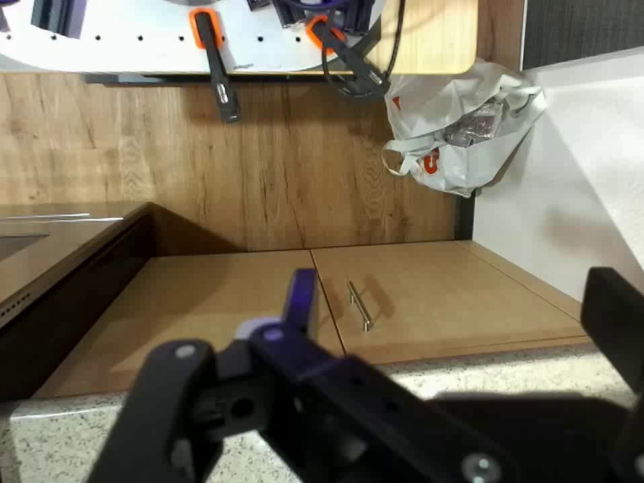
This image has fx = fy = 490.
Query: What is the depth value of the point at 300,92?
Result: 149.9 cm.
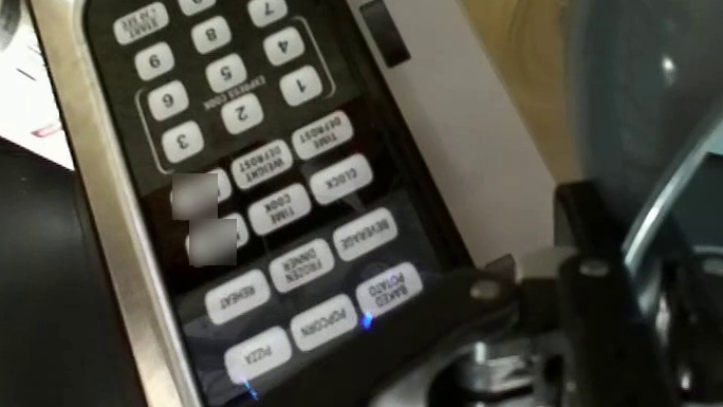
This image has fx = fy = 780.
Query: What is the depth value of the point at 2,86?
Result: 29.4 cm.
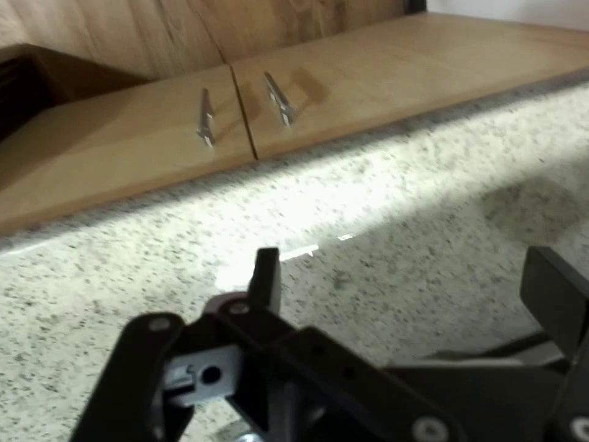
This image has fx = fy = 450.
Query: What is the depth value of the point at 172,51?
Result: 126.0 cm.
